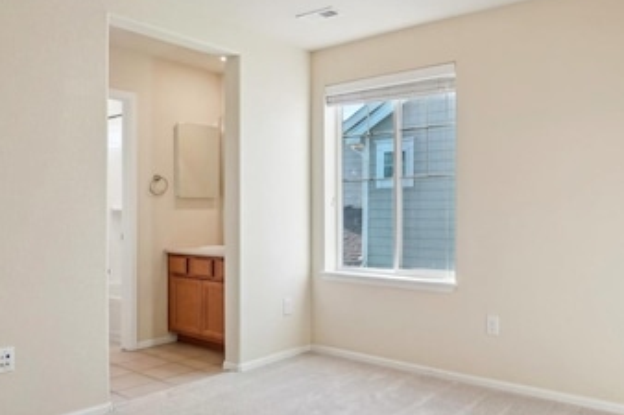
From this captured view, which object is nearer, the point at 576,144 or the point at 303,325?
the point at 576,144

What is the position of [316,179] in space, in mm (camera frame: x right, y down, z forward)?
(68, -231, 4699)

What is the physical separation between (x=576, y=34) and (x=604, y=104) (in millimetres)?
477

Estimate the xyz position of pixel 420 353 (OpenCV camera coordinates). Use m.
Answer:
(0.81, 1.08, 3.95)

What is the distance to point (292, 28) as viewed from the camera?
4218 millimetres

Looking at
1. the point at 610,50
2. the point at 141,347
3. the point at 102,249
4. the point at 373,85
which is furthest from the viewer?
the point at 141,347

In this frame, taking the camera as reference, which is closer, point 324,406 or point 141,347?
point 324,406

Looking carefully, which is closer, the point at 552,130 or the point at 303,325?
the point at 552,130

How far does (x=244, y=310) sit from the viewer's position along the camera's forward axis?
167 inches

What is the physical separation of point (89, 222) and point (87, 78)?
0.83 metres

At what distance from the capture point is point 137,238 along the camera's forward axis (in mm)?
5188

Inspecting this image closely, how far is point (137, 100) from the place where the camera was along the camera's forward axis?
518cm

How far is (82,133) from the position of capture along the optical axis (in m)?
3.43

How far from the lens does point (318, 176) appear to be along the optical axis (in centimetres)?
468

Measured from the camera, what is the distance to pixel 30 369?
3.22 metres

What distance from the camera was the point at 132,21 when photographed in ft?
11.9

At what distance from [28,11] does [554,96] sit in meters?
2.98

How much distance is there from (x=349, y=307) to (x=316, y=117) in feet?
5.30

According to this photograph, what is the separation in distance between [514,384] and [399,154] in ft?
6.25

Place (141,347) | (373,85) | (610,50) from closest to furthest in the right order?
(610,50)
(373,85)
(141,347)

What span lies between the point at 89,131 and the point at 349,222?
2083 mm

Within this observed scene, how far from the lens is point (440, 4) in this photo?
354 centimetres

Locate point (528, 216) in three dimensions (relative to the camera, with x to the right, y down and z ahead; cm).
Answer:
(140, 6, 332)
